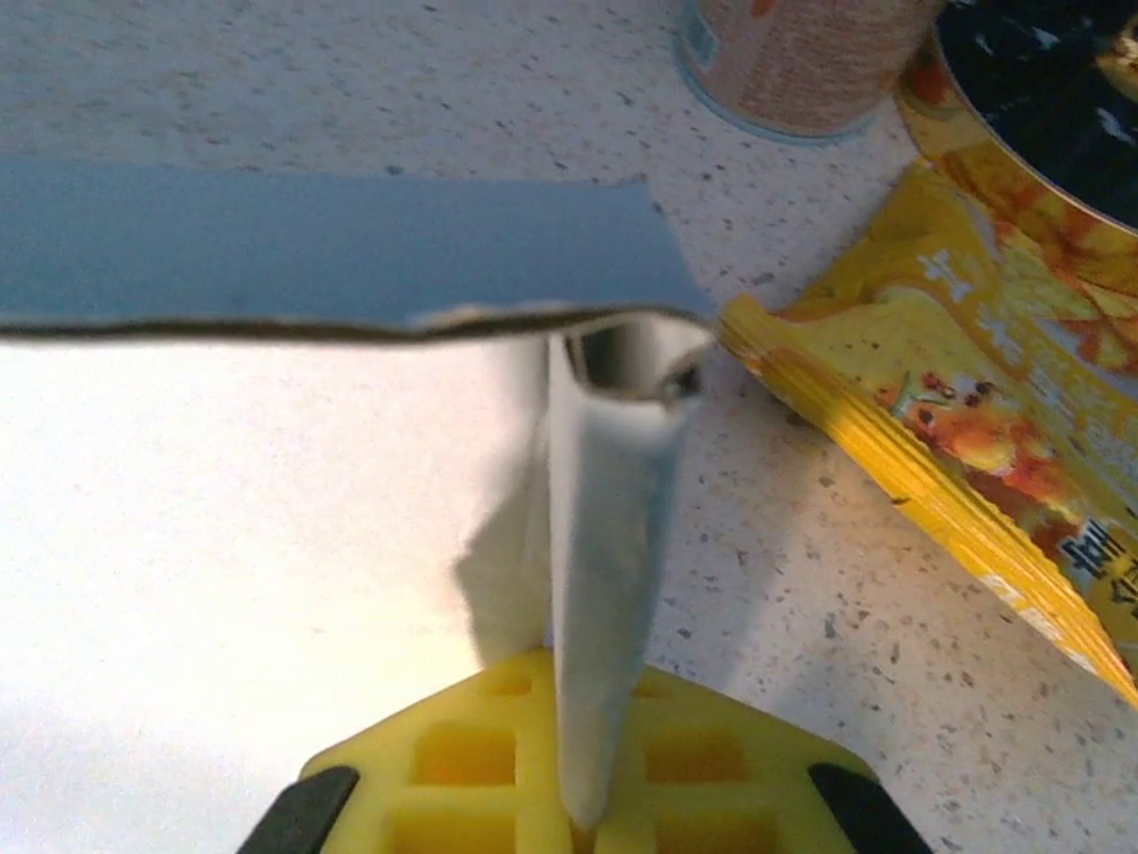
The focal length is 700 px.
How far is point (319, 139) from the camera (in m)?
0.196
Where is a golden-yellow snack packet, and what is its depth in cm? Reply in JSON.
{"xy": [969, 372], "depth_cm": 14.9}
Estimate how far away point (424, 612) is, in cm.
13.8
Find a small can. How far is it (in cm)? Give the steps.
Location: (792, 70)
Endpoints: (683, 71), (900, 71)
Size in the image = 900 - 683 = 217 px
Physical size ~ 6.5 cm
Distance from the camera = focal length * physical size / size in the image = 700 * 6.5 / 217 = 21.0 cm
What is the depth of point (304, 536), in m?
0.132
